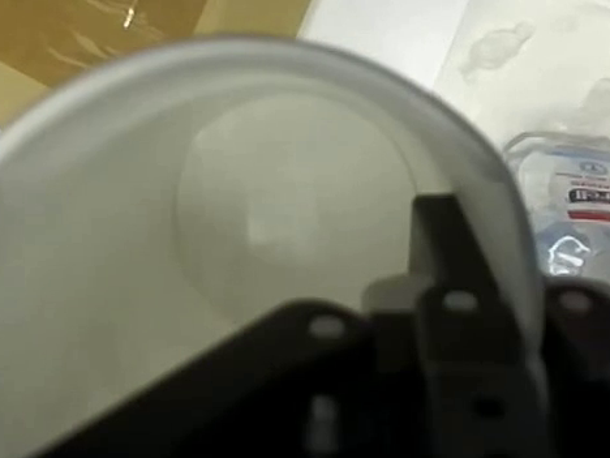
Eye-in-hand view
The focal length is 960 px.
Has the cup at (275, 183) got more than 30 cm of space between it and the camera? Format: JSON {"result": false}
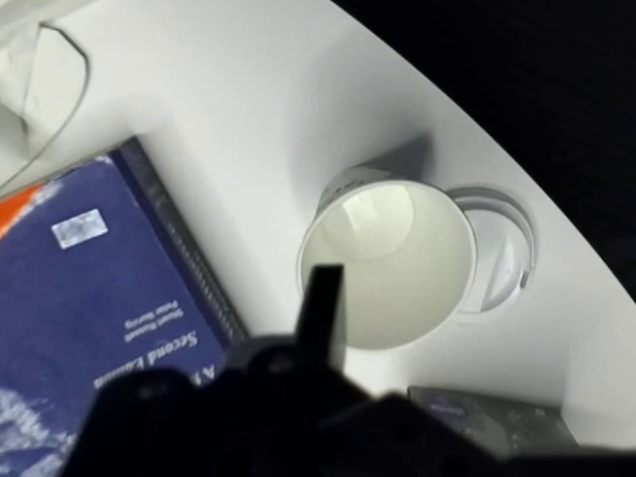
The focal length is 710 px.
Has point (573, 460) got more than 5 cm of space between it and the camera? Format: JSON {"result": true}
